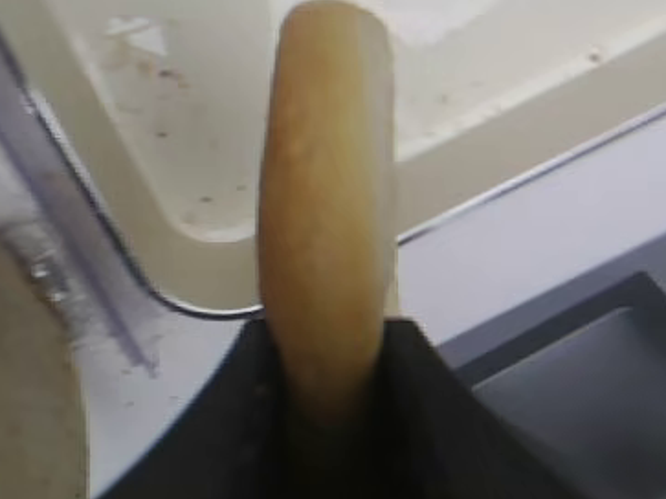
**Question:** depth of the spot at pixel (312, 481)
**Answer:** Approximately 10.8 cm

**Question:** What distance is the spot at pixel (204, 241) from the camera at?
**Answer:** Approximately 25.3 cm

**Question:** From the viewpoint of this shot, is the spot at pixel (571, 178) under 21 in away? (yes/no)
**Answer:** Yes

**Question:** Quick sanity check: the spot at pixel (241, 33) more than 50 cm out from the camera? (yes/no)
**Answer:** No

